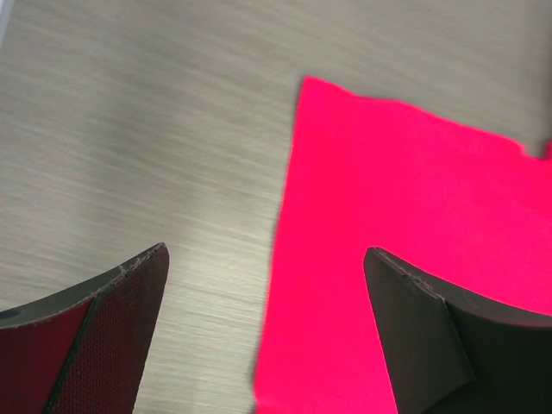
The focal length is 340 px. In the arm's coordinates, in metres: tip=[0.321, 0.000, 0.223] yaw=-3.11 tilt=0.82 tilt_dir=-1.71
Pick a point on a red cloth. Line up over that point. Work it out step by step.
Red cloth: pixel (390, 176)
Going straight down, the gripper lands at: (234, 211)
Error right in the picture ≈ 0.179 m
Error up in the picture ≈ 0.038 m
Picture right, in the arm's axes = (cos(yaw), sin(yaw)) = (cos(-3.11), sin(-3.11)) = (-1.000, -0.032)
Picture up, in the arm's axes = (-sin(yaw), cos(yaw)) = (0.032, -1.000)
Move = error right * picture right + error up * picture up = 0.179 * (-1.000, -0.032) + 0.038 * (0.032, -1.000) = (-0.178, -0.044) m
Target = tip + move = (0.321, 0.000) + (-0.178, -0.044) = (0.143, -0.044) m
Distance to move = sqrt((-0.178)^2 + (-0.044)^2) = 0.183 m
Already lined up (within 0.02 m)? 0.183 >= 0.02, so no
